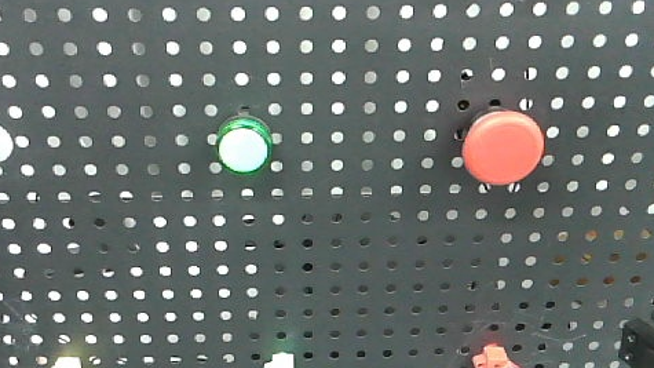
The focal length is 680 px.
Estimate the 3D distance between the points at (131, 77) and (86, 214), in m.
0.082
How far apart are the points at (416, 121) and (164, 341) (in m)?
0.194
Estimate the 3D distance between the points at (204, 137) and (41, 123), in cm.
8.0
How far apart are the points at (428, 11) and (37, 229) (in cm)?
23.3
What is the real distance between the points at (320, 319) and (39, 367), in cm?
17.3
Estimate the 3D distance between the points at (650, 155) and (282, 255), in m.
0.204
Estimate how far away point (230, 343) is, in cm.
40.2
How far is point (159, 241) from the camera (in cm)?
36.8
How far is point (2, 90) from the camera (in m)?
0.330
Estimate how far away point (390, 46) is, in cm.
32.6
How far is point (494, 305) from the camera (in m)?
0.397
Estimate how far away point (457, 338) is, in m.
0.409
